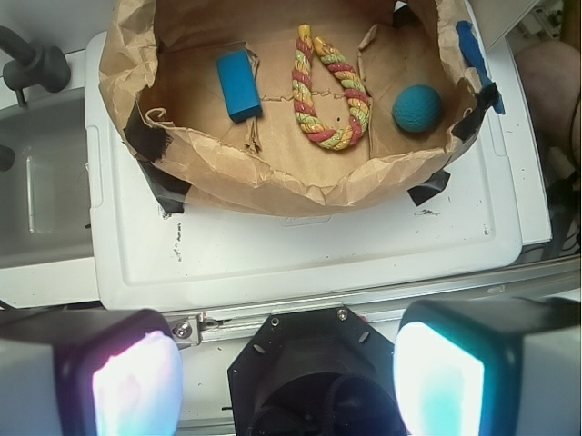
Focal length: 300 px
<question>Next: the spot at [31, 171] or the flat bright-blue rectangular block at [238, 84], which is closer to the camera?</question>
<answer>flat bright-blue rectangular block at [238, 84]</answer>
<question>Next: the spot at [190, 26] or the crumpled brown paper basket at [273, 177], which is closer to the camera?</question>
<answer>crumpled brown paper basket at [273, 177]</answer>
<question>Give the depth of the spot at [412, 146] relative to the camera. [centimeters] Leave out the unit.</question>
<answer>26.8</answer>
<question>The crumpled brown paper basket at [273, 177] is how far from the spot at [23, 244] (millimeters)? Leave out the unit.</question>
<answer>369</answer>
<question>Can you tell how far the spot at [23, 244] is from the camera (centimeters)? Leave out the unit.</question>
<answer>34.7</answer>
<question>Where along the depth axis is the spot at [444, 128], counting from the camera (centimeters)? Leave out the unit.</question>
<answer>25.3</answer>
